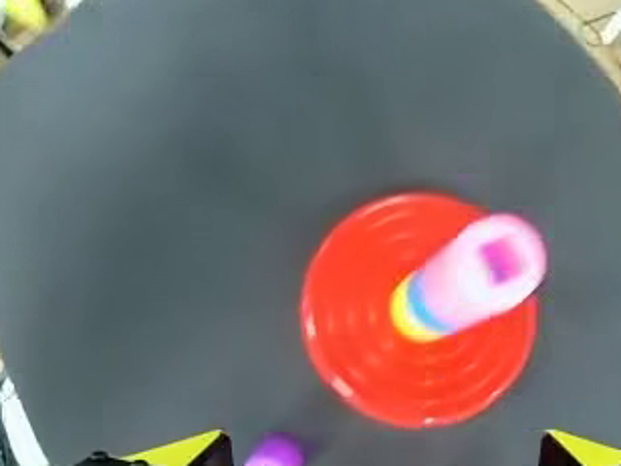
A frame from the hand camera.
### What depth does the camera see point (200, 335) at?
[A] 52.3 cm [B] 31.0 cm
[B] 31.0 cm

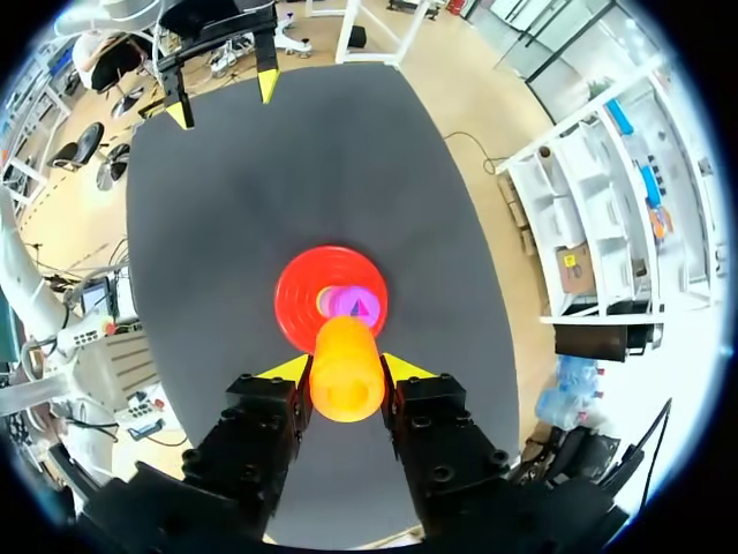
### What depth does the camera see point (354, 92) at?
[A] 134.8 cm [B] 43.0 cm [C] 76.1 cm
[B] 43.0 cm

